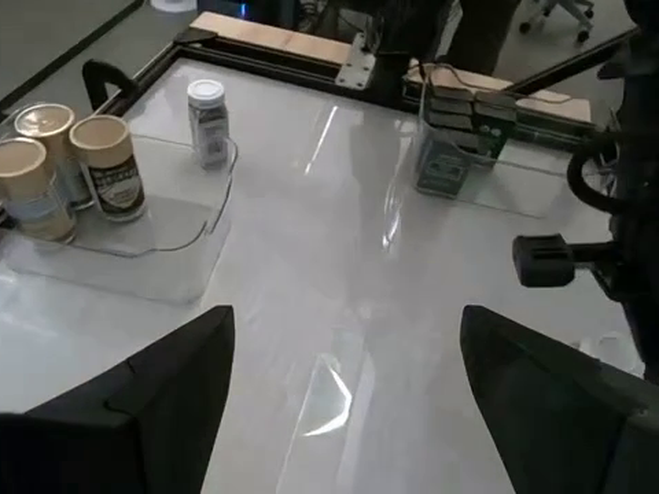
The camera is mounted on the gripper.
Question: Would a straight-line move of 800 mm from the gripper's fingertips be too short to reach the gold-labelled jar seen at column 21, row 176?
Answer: No.

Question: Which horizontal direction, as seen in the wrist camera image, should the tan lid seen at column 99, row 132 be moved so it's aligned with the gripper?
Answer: Right.

